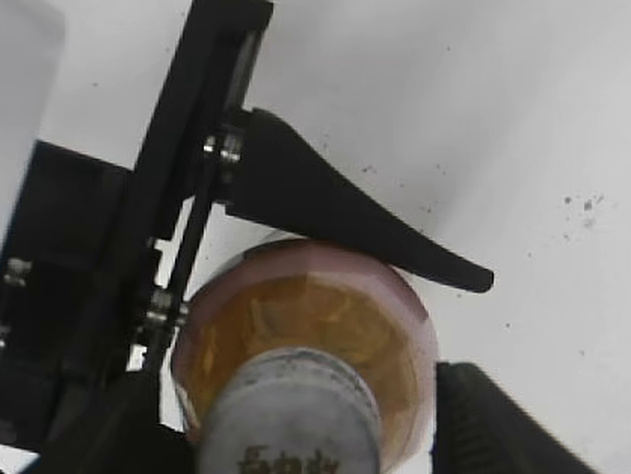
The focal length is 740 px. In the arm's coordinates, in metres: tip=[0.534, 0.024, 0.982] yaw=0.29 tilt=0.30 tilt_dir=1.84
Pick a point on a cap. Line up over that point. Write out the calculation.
Cap: pixel (286, 471)
Going straight down, the gripper lands at: (302, 423)
Error right in the picture ≈ -0.003 m
Error up in the picture ≈ -0.007 m
Picture right, in the arm's axes = (cos(yaw), sin(yaw)) = (cos(0.29), sin(0.29)) = (0.958, 0.286)
Picture up, in the arm's axes = (-sin(yaw), cos(yaw)) = (-0.286, 0.958)
Move = error right × picture right + error up × picture up = -0.003 × (0.958, 0.286) + (-0.007) × (-0.286, 0.958) = (-0.001, -0.008) m
Target = tip + move = (0.534, 0.024) + (-0.001, -0.008) = (0.533, 0.016) m
Distance to move = √((-0.001)² + (-0.008)²) = 0.008 m
Lined up before moving (within 0.02 m)? 0.008 < 0.02, so yes
